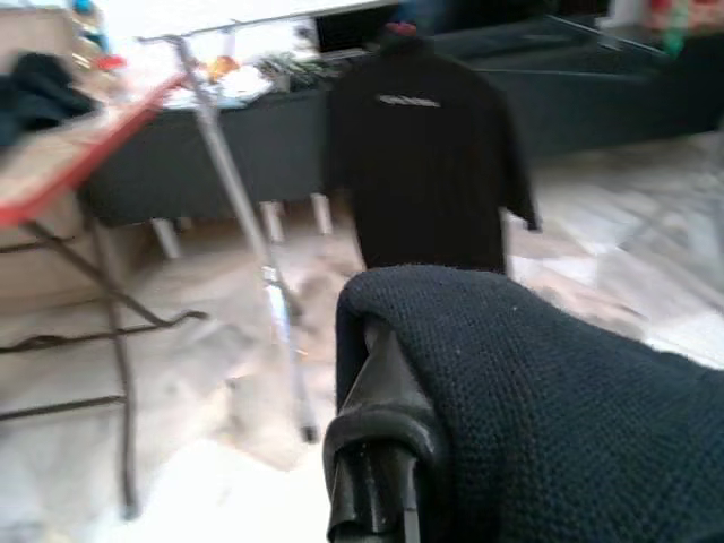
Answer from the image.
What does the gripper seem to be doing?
Handling a piece of dark knitted fabric
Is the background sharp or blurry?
Blurry
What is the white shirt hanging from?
The hanging shirt is black, not white; it seems to hang from a metal rack.
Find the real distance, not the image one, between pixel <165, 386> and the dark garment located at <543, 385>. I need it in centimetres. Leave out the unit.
129.5
